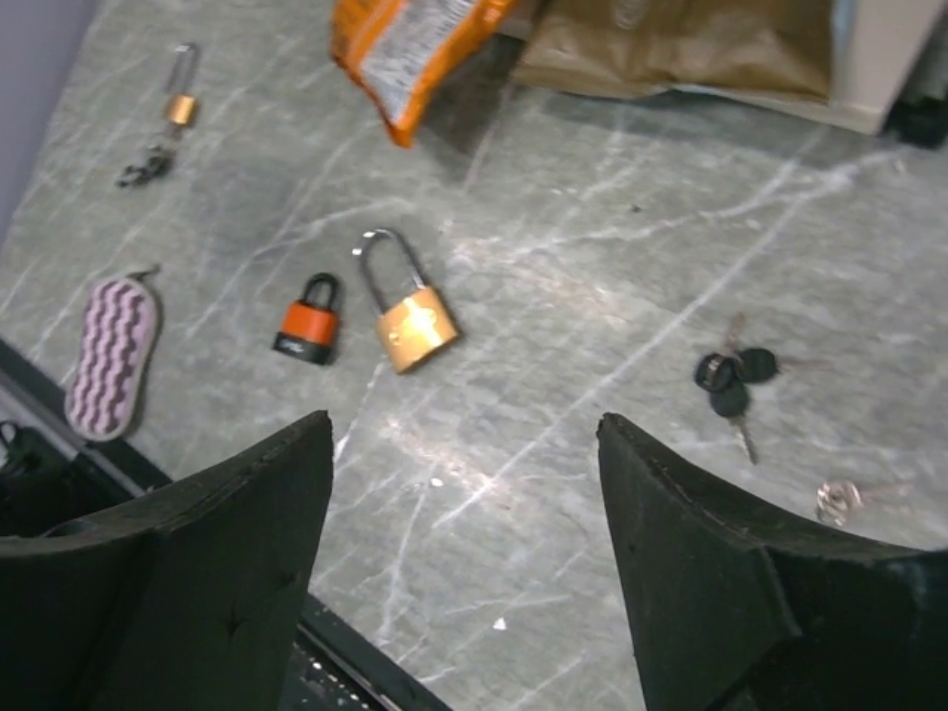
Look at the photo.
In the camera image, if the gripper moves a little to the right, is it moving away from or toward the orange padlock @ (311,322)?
away from

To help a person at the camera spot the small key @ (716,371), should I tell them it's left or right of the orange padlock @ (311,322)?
right

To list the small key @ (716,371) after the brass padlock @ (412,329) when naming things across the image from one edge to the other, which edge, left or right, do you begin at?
left

